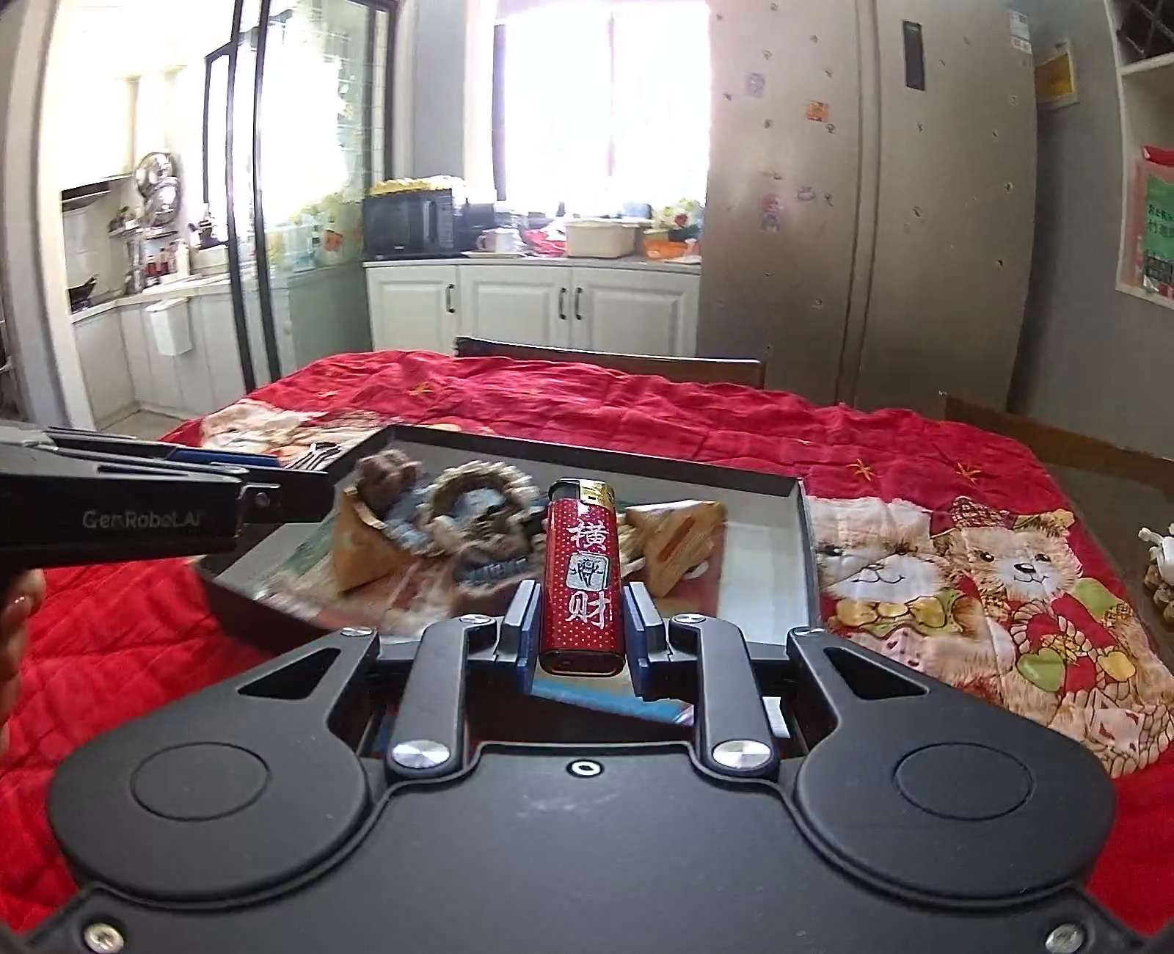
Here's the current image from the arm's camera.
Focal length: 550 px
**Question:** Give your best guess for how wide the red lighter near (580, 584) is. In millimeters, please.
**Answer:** Approximately 19 millimeters

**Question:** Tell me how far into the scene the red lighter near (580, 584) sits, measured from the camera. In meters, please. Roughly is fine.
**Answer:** Approximately 0.14 meters

